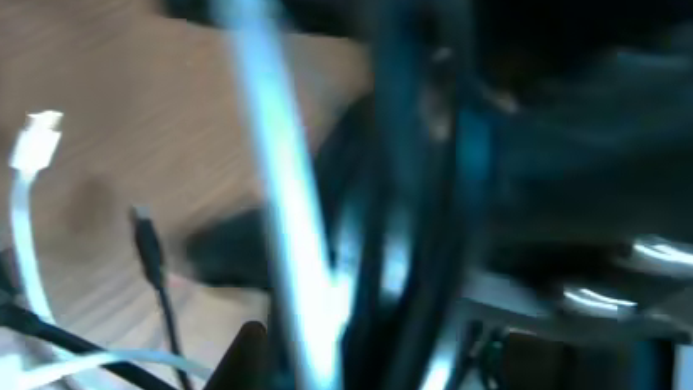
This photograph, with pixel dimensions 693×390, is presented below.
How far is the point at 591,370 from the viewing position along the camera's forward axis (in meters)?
0.41

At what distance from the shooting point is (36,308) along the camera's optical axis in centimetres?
25.4

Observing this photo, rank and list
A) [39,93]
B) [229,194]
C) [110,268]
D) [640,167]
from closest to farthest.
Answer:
1. [640,167]
2. [39,93]
3. [110,268]
4. [229,194]

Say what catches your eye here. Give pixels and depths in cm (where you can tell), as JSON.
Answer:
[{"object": "white plug", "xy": [44, 135]}, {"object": "black cable", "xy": [162, 311]}, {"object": "black plug", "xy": [145, 236], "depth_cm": 29.6}, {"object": "white cable", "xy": [21, 217]}]

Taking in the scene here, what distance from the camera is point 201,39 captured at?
0.33 metres

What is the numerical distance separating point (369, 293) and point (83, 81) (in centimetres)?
26.5

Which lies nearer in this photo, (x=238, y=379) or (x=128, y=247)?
(x=238, y=379)

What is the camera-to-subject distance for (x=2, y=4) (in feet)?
0.82

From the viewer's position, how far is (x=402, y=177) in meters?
0.06

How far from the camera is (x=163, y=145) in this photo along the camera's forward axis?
0.31 metres

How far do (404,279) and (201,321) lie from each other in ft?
0.91

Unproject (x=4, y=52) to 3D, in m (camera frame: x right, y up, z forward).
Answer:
(-0.168, 0.069, 0.249)

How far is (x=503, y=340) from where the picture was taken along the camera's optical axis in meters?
0.47

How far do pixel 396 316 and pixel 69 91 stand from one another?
0.27 meters

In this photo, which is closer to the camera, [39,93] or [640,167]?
[640,167]

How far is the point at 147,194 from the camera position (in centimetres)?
29.8

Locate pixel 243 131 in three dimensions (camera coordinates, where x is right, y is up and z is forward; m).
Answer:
(-0.068, 0.041, 0.349)
